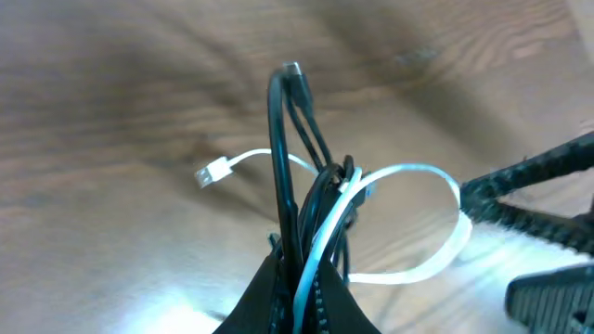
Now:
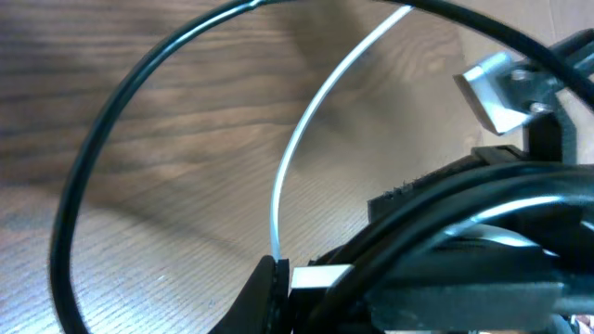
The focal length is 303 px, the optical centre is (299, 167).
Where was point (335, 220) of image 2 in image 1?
[383, 195]
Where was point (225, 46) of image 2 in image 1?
[280, 54]
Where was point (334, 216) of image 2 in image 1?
[382, 192]
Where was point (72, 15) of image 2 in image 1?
[181, 45]
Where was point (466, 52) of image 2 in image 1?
[582, 31]
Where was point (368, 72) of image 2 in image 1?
[427, 64]
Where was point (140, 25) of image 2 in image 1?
[220, 46]
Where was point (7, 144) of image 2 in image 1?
[146, 119]
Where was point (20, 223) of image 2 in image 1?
[150, 164]
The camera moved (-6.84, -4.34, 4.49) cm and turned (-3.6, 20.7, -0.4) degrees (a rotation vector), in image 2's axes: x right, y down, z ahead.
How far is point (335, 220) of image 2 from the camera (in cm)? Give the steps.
Same point in image 1: (383, 195)
Lens distortion: small
Without the rotation = (383, 195) rotated by (3.6, -20.7, 0.4) degrees = (271, 175)
Shift in x = 271 - 335 = -64 px
Pixels from centre = 271 - 299 = -28 px
Depth = (focal length * move right - pixels from centre * move ahead) / shift = (303 * (-6.84) - (-28) * 4.49) / (-64) = (-2072.52 - (-125.72)) / (-64) = -1946.8 / (-64) = 30.4 cm
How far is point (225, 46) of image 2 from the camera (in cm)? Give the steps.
Same point in image 1: (280, 54)
Lens distortion: small
Without the rotation = (280, 54) rotated by (3.6, -20.7, 0.4) degrees = (161, 19)
Shift in x = 161 - 225 = -64 px
Pixels from centre = 161 - 299 = -138 px
Depth = (focal length * move right - pixels from centre * move ahead) / shift = (303 * (-6.84) - (-138) * 4.49) / (-64) = (-2072.52 - (-619.62)) / (-64) = -1452.9 / (-64) = 22.7 cm
